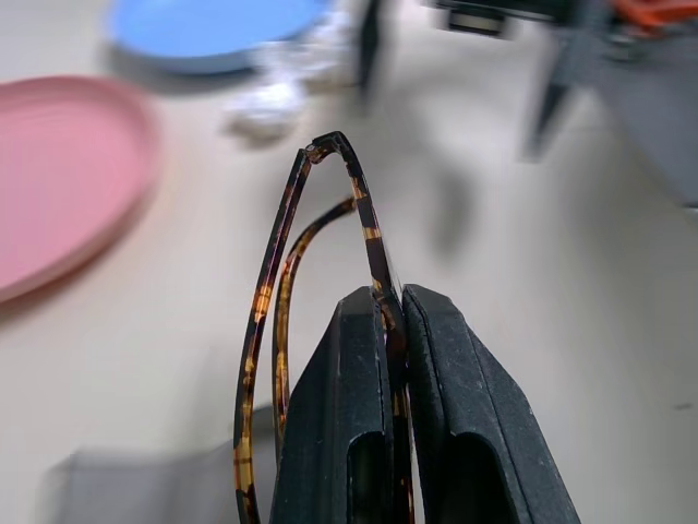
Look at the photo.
- depth of point (504, 488)
Report lengths in inches.
- roughly 2.2 inches
- Can you tell if point (101, 475) is closer to the camera than point (240, 149)?
- yep
- Estimate the distance from the camera to point (470, 416). Report lengths in inches.
- roughly 2.4 inches
- I'm trying to figure out how much farther back point (215, 115) is than point (13, 288). Any idea (inches)?
- roughly 3.7 inches
